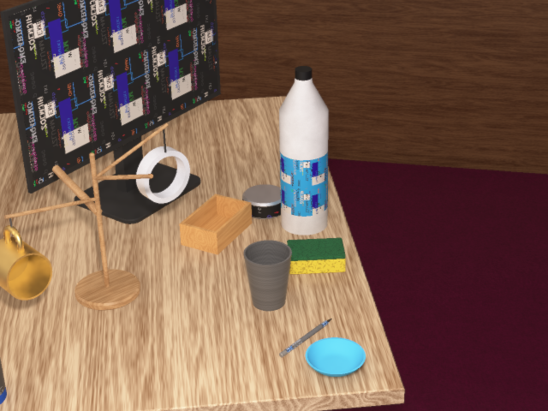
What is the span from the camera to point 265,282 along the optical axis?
1.67 m

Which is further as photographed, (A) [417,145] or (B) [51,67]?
(A) [417,145]

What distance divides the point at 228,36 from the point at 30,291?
2.61m

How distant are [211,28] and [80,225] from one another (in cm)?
48.9

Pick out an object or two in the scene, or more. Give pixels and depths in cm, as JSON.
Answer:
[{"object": "can", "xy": [264, 200], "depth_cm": 195.9}, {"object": "sponge", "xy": [317, 256], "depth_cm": 178.3}]

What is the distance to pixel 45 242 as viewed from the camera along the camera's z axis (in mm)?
1908

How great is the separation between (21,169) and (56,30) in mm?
490

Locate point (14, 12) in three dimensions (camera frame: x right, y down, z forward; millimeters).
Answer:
(-423, -314, 1680)

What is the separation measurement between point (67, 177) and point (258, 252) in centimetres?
34.4

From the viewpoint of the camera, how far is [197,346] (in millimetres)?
1621

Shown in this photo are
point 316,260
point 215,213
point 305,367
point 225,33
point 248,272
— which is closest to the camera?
point 305,367

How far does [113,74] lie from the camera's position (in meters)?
1.91

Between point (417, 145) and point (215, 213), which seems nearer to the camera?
point (215, 213)

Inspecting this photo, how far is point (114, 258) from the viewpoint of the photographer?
1856 mm

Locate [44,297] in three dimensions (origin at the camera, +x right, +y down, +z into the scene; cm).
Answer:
(-39.0, 15.6, 175.0)

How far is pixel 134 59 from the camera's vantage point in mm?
1947

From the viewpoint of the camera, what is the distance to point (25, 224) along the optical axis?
6.457 feet

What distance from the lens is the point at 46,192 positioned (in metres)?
2.08
